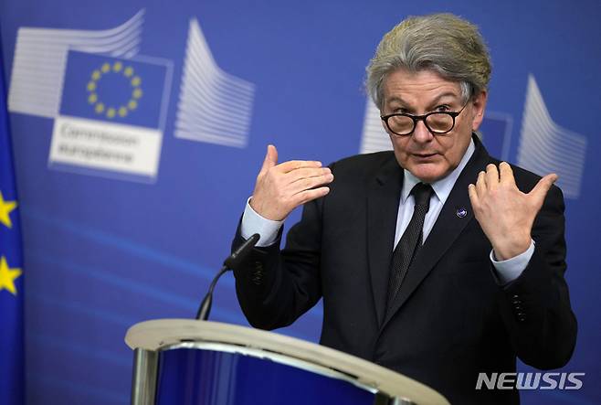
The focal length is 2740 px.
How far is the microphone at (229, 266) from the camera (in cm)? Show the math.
Edge pixels: (254, 233), (199, 320)
Real size parallel to the image plane ≈ 16.0 cm
Size in pixels = √((254 − 199)² + (320 − 233)²) = 103 px
Distance = focal length × real size ÷ size in pixels = 2740 × 16.0 ÷ 103 = 425.6 cm
